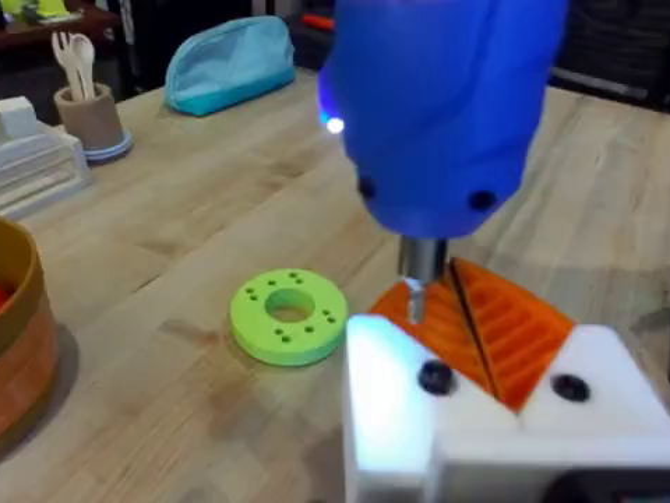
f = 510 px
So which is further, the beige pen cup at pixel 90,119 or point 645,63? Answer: My answer is point 645,63.
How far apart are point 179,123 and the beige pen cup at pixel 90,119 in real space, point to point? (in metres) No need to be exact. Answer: Looks like 0.14 metres.
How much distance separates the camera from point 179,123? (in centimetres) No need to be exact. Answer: Its depth is about 66 centimetres.
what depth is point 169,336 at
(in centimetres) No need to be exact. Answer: About 37 centimetres from the camera.
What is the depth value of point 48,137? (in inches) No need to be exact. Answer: Roughly 19 inches.
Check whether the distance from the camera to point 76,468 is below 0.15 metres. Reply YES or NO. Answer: NO
